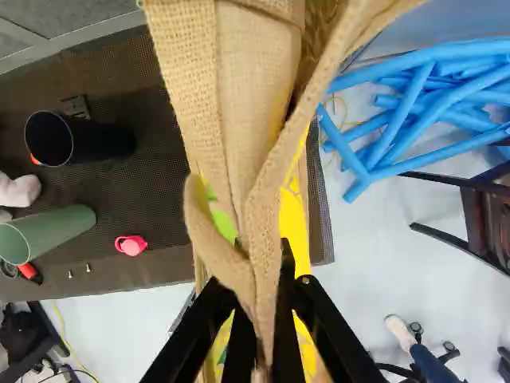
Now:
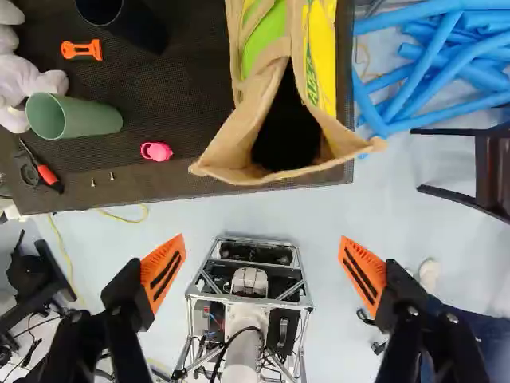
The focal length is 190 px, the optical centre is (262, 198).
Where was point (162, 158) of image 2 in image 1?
[135, 252]
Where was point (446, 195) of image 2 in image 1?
[439, 237]
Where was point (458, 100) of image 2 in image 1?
[442, 142]
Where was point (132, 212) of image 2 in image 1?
hidden
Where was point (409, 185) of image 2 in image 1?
[401, 223]
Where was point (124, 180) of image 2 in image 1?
[100, 271]
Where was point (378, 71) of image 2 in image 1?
[357, 119]
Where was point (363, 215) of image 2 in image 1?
[359, 256]
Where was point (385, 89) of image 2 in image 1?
[365, 137]
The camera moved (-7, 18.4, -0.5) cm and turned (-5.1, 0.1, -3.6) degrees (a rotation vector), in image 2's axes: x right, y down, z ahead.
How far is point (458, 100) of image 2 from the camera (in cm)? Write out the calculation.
In image 1: (442, 142)
Lens distortion: too large to triangulate
Depth by eye ≈ 99.9 cm
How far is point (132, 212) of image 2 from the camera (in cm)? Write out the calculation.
In image 1: hidden, so can't triangulate
Depth by eye ≈ 130.5 cm
